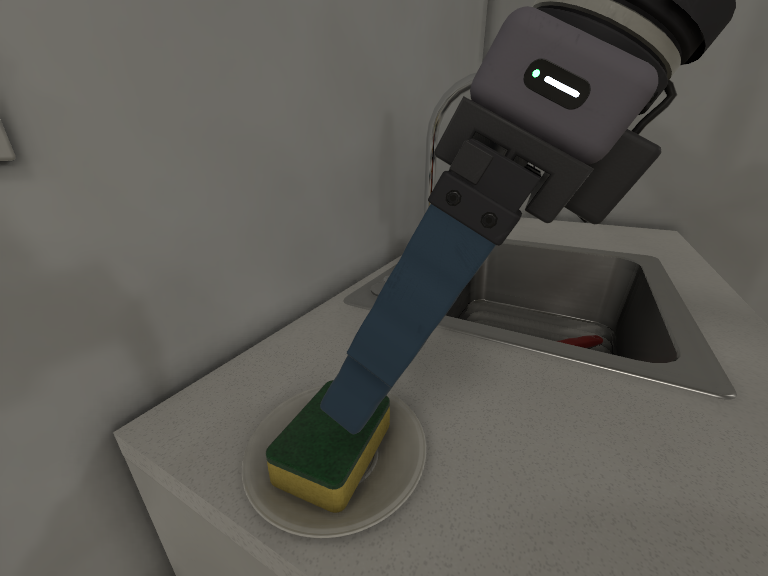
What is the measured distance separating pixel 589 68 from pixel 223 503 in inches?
12.94

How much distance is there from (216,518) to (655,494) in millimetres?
337

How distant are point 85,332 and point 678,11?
42.3 cm

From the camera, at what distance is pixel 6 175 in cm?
23.8

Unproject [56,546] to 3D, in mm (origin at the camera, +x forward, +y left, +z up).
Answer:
(307, 298, -235)

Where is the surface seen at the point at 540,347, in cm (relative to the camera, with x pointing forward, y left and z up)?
(43.7, -20.2, -7.7)

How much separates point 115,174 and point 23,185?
61 mm

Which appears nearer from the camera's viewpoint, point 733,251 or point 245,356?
point 245,356

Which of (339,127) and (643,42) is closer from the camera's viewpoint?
(643,42)

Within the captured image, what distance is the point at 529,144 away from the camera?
4.14 inches

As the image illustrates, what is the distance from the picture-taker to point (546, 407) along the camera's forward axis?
1.131 ft

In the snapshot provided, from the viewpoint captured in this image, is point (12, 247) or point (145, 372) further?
point (145, 372)

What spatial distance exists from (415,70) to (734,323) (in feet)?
2.375

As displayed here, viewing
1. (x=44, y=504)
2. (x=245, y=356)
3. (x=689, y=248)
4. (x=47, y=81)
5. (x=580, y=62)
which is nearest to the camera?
(x=580, y=62)

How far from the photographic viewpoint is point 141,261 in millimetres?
325

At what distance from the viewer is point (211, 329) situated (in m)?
0.407

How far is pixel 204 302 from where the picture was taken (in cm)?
39.2

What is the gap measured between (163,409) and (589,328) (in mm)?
866

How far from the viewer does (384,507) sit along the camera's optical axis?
0.233 m

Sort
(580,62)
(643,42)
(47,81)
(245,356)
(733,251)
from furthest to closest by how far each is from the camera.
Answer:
(733,251) > (245,356) > (47,81) > (643,42) > (580,62)

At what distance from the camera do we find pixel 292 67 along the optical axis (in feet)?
1.441

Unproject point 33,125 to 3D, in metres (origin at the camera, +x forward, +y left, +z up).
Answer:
(0.245, 0.254, 0.118)

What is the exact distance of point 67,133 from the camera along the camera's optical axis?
10.32 inches
